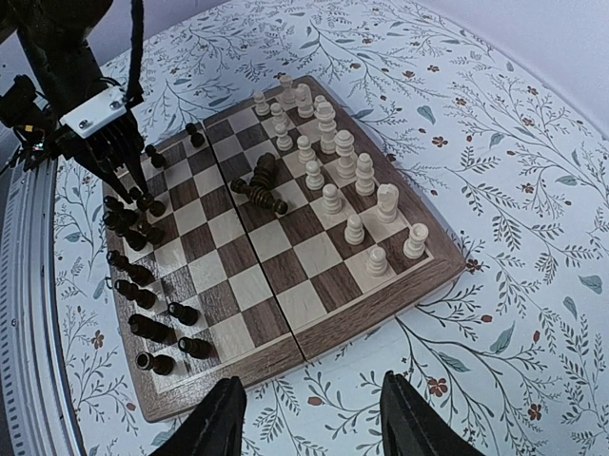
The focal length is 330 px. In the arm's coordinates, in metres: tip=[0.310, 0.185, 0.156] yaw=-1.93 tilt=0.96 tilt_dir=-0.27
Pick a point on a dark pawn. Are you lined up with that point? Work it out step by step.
Dark pawn: pixel (186, 315)
Where the gripper would land, going straight down: (337, 391)
Error right in the image ~ -0.110 m
Error up in the image ~ 0.056 m
Image right, in the arm's axes = (cos(yaw), sin(yaw)) = (cos(-1.93), sin(-1.93)) = (-0.352, -0.936)
Image up, in the arm's axes = (-sin(yaw), cos(yaw)) = (0.936, -0.352)
Move = error right * image right + error up * image up = -0.110 * (-0.352, -0.936) + 0.056 * (0.936, -0.352) = (0.091, 0.083) m
New position = tip + move = (0.310, 0.185) + (0.091, 0.083) = (0.401, 0.268) m
Distance to move = sqrt(0.091**2 + 0.083**2) = 0.123 m
Lined up (within 0.02 m)? 0.123 >= 0.02, so no
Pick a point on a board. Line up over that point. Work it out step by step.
Board: pixel (282, 292)
Where the gripper would land, going straight down: (337, 391)
Error right in the image ~ -0.036 m
Error up in the image ~ 0.075 m
Image right, in the arm's axes = (cos(yaw), sin(yaw)) = (cos(-1.93), sin(-1.93)) = (-0.352, -0.936)
Image up, in the arm's axes = (-sin(yaw), cos(yaw)) = (0.936, -0.352)
Move = error right * image right + error up * image up = -0.036 * (-0.352, -0.936) + 0.075 * (0.936, -0.352) = (0.083, 0.007) m
New position = tip + move = (0.310, 0.185) + (0.083, 0.007) = (0.393, 0.192) m
Distance to move = sqrt(0.083**2 + 0.007**2) = 0.083 m
Lined up before moving (within 0.02 m)? 0.083 >= 0.02, so no
